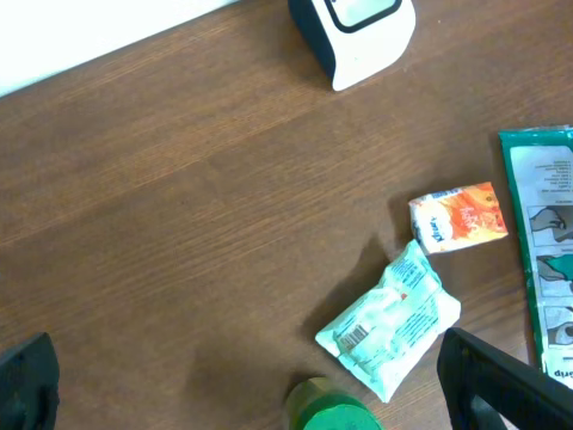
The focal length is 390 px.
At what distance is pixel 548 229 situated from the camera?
1.301ft

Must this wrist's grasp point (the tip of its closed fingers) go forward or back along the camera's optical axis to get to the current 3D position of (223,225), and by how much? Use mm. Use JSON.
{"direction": "forward", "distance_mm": 283}

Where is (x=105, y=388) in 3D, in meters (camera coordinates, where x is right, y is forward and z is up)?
(-0.165, 0.337, -0.159)

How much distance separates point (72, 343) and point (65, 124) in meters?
0.217

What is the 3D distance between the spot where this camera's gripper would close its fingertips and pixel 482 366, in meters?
0.051

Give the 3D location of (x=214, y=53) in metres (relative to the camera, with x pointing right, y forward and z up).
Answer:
(-0.078, 0.410, 0.174)

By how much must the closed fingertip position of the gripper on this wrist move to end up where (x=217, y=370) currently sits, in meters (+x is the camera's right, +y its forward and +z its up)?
(-0.054, 0.258, -0.110)

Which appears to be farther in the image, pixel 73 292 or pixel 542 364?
pixel 542 364

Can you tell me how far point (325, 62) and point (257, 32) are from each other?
87 millimetres

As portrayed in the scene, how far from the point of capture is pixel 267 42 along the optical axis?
0.420 metres

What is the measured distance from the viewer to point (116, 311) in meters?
0.351

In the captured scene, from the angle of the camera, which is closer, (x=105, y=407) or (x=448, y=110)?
(x=105, y=407)

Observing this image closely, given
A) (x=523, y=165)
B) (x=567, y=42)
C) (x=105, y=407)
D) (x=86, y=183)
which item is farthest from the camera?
(x=567, y=42)

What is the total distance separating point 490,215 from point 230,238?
24.2 cm

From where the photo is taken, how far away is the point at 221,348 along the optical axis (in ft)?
1.169

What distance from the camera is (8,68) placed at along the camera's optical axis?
355mm

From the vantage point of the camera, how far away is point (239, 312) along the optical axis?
0.364 m

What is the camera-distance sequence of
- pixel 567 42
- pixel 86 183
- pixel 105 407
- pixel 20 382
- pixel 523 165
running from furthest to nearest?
pixel 567 42 → pixel 523 165 → pixel 86 183 → pixel 105 407 → pixel 20 382

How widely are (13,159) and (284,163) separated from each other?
274 mm

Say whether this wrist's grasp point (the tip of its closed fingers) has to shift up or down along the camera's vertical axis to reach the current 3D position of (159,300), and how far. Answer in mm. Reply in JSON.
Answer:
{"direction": "down", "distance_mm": 47}

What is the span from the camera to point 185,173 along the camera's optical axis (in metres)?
0.383

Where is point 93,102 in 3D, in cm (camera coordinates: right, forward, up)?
(-20.1, 38.5, 11.8)

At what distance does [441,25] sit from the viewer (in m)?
0.447

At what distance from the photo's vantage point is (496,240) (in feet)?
1.332

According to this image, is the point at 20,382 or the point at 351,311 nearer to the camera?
the point at 20,382

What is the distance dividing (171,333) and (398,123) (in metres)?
0.312

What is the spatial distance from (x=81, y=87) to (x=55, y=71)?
33mm
